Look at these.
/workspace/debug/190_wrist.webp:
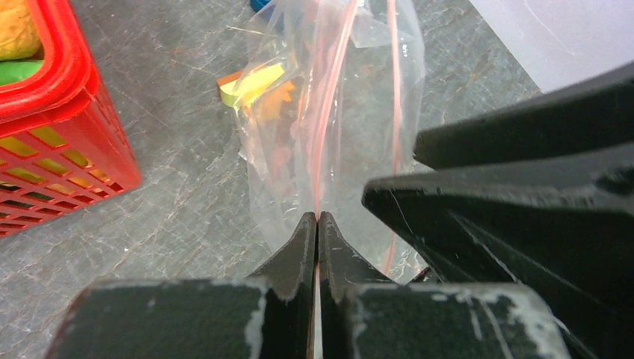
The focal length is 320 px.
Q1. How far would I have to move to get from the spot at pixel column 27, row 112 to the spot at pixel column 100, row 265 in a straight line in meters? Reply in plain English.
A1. It's about 0.248 metres.

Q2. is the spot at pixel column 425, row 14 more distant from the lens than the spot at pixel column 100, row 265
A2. Yes

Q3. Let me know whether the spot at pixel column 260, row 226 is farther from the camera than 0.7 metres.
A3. No

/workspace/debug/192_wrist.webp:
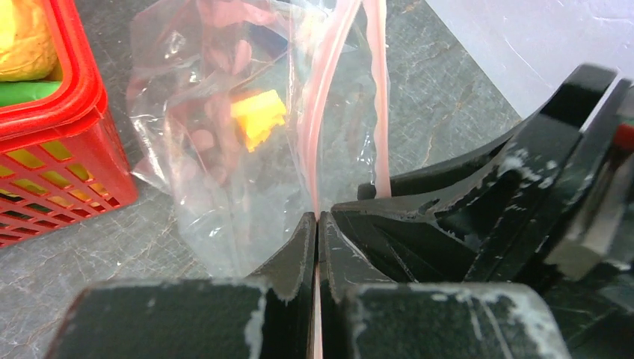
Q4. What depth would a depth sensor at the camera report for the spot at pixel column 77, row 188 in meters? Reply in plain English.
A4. It's roughly 0.256 metres from the lens.

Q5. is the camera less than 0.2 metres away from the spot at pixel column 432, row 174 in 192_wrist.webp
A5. Yes

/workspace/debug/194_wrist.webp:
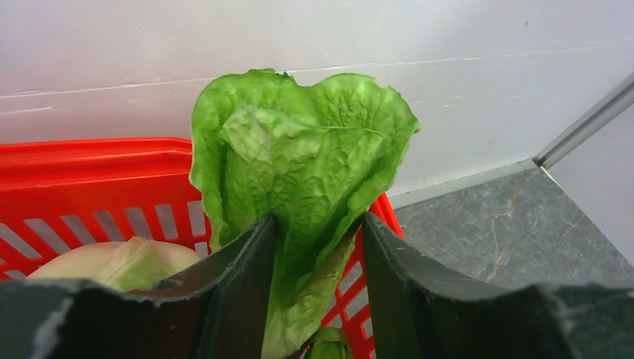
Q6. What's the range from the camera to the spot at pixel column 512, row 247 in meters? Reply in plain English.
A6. That's 0.475 metres.

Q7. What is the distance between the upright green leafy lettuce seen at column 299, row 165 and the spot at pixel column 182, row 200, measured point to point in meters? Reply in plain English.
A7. That's roughly 0.098 metres.

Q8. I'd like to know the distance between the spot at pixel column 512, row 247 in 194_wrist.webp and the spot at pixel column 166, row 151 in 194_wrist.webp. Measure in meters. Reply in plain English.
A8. It comes to 0.489 metres.

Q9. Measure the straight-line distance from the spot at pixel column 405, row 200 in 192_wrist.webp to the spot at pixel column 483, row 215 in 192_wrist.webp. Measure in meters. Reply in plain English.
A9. The distance is about 0.044 metres.

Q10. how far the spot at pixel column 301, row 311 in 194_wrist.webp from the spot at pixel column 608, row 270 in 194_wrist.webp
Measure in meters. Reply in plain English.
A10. It's about 0.555 metres.

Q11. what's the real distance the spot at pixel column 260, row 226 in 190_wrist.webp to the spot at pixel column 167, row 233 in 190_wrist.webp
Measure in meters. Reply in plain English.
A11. roughly 0.099 metres

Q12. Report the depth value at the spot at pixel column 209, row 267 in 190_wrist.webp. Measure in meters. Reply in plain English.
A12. Somewhere near 0.350 metres.

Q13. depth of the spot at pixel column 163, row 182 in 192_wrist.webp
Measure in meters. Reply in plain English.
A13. The depth is 0.381 metres.

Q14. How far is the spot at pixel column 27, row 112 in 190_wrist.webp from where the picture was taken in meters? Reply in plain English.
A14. Its depth is about 0.133 metres.

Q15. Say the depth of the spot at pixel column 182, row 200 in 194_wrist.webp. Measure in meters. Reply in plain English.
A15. I'd say 0.183 metres.

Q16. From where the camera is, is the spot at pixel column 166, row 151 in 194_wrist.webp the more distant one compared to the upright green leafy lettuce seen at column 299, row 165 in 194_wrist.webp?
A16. Yes

